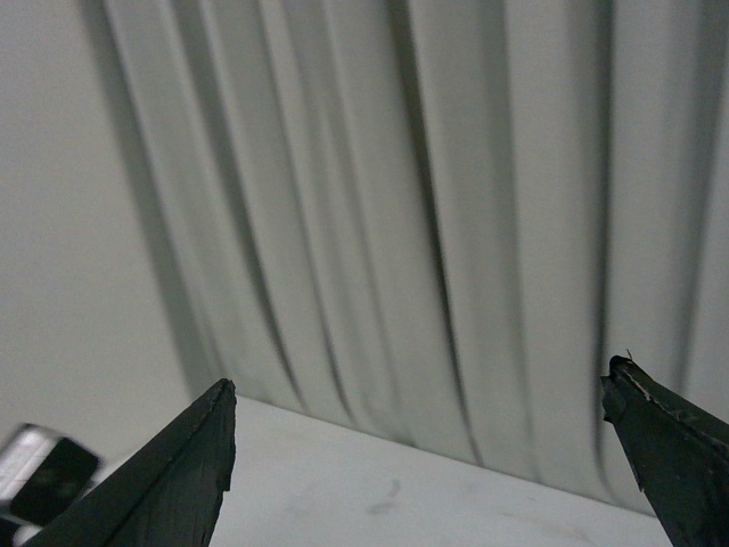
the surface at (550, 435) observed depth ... 52 centimeters
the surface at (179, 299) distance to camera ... 91 centimeters
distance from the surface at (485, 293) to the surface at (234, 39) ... 45 centimeters
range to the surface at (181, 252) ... 87 centimeters
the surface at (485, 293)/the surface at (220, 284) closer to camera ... The surface at (485, 293)
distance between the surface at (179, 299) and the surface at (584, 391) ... 75 centimeters
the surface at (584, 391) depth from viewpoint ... 47 centimeters
